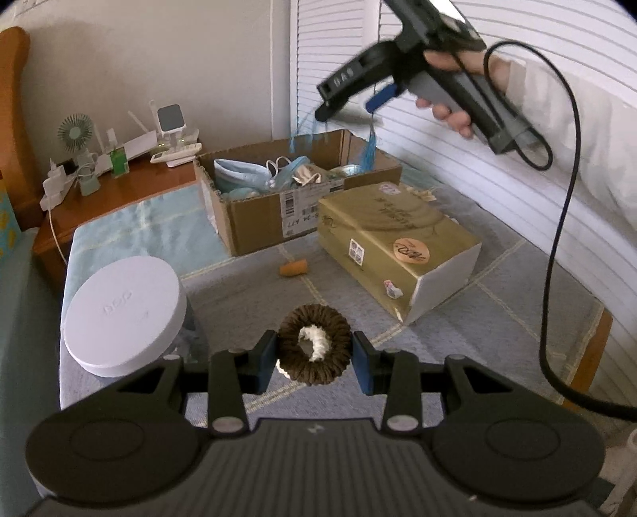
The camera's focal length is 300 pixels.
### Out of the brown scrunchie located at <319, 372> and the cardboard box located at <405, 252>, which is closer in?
the brown scrunchie

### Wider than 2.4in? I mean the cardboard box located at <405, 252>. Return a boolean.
true

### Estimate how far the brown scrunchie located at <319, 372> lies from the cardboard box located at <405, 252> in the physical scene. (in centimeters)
12.2cm

